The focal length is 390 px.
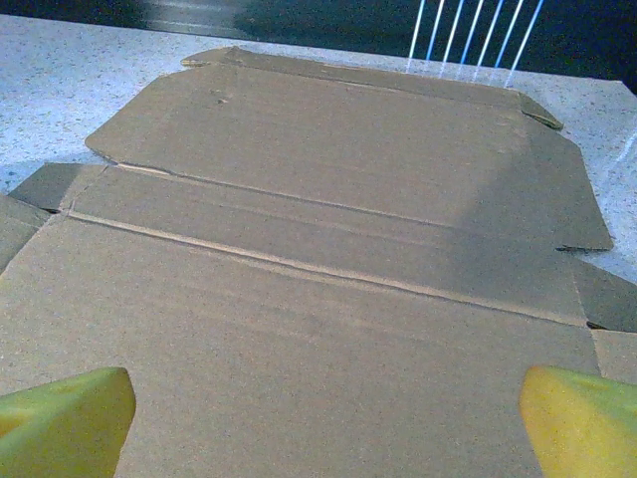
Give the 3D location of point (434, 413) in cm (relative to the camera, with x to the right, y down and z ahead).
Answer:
(4.8, 7.2, 16.3)

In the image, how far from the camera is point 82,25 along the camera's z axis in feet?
1.362

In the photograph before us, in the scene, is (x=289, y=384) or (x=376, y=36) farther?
(x=376, y=36)

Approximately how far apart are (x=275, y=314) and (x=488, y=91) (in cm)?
31.8

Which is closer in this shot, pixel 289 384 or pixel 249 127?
pixel 289 384

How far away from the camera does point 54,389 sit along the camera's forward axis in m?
0.079

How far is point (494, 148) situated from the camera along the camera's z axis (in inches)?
12.04

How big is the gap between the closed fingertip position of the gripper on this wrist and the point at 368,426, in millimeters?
78

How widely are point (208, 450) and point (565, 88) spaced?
0.449 meters

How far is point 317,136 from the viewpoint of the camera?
29.8 centimetres

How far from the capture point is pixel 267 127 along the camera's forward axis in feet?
0.992

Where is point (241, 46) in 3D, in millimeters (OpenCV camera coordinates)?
(-82, -205, 404)

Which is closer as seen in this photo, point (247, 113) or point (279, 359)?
point (279, 359)

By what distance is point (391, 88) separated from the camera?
0.364 m

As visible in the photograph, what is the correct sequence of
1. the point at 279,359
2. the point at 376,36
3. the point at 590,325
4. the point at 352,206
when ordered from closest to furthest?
the point at 279,359 < the point at 590,325 < the point at 352,206 < the point at 376,36

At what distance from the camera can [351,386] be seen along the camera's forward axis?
168 millimetres

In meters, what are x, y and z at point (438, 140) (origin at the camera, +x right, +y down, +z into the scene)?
(0.094, -0.081, 0.307)

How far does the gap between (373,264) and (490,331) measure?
6.8 centimetres

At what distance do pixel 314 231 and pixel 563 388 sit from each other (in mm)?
165

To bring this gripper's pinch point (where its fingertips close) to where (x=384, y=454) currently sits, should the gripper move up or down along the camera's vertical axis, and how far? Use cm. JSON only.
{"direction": "down", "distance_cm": 4.8}

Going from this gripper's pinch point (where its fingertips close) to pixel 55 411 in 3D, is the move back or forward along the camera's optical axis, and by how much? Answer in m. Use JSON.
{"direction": "back", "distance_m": 0.023}

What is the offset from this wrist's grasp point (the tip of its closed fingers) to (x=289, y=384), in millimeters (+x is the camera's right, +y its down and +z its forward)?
(-15, 26, 74)

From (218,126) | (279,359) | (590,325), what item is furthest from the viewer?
(218,126)

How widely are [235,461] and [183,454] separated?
20mm

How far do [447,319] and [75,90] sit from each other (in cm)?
34.1

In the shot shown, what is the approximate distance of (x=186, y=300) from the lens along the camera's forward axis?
19.2 cm

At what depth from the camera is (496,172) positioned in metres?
0.284
